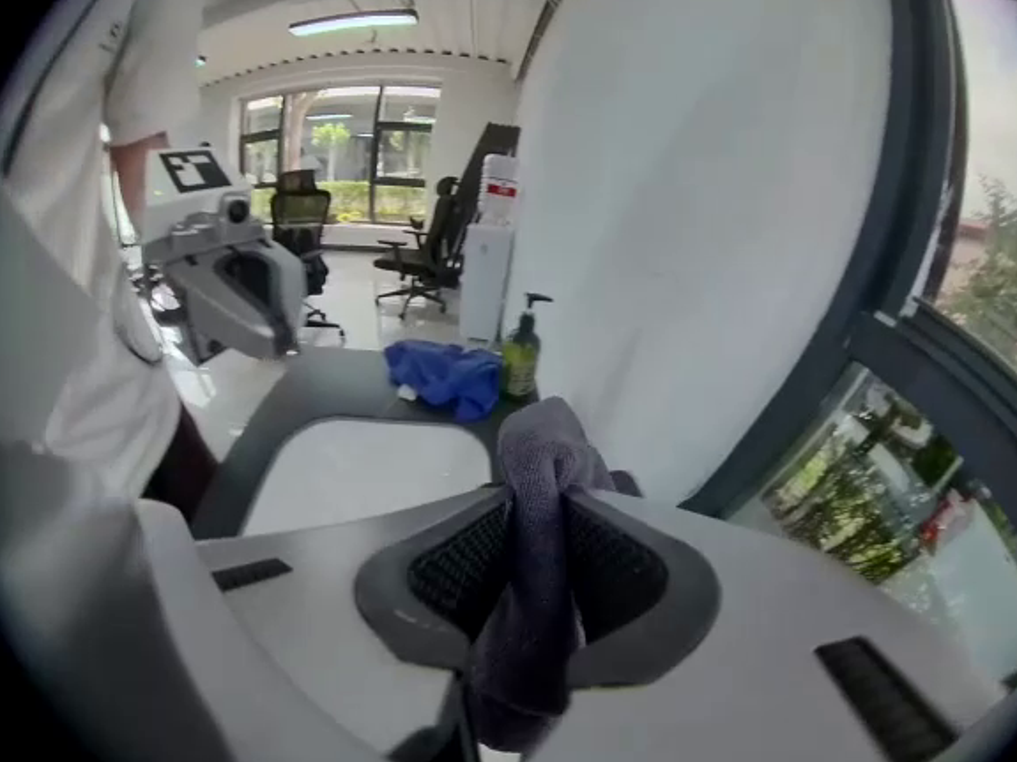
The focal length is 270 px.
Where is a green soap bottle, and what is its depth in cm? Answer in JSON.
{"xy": [520, 350], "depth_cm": 41.1}
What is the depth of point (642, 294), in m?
0.366
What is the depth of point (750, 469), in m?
0.432
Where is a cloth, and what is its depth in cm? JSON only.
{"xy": [450, 375], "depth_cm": 41.1}
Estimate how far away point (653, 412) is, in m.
0.331
